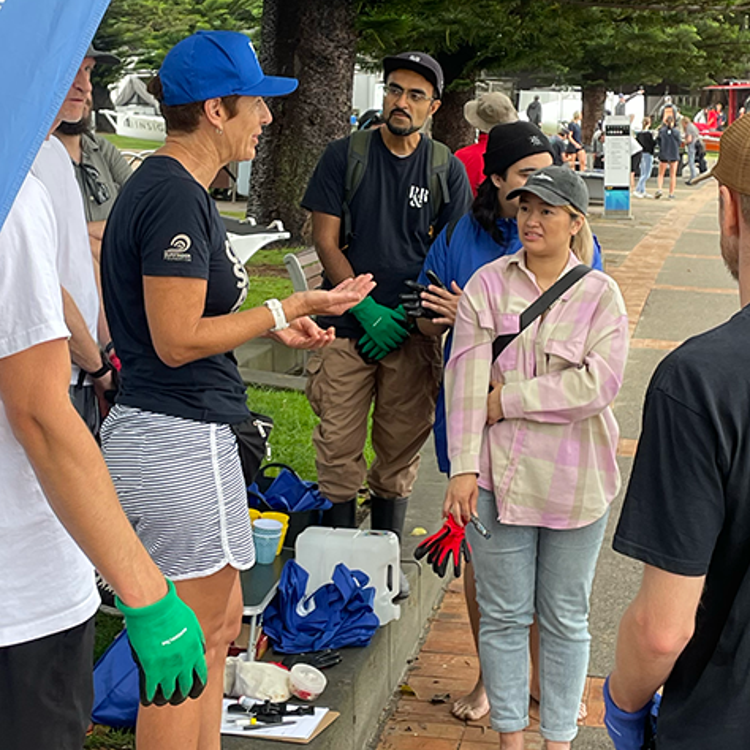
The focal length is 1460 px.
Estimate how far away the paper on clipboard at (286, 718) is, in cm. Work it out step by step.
Endpoints: (221, 704), (335, 718)
Actual size ≈ 32.7 cm
Size in pixels = √((335 - 221)² + (718 - 704)²) = 115 px
Depth = focal length × actual size / size in pixels = 1460 × 32.7 / 115 = 415.1 cm
